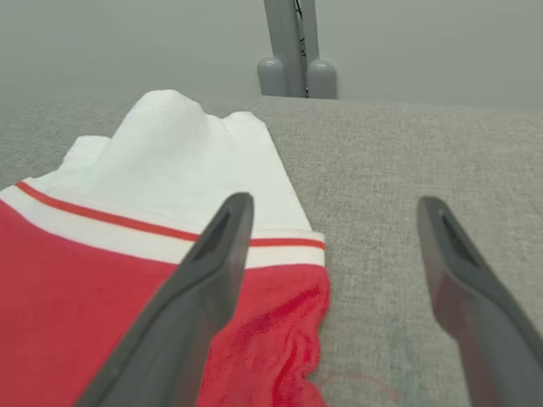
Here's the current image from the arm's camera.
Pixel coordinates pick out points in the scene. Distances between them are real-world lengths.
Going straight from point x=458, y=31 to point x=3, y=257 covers 18.7 in.
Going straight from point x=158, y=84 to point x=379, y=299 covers 22.7 in.
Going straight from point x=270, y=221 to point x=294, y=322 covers 1.9 in.
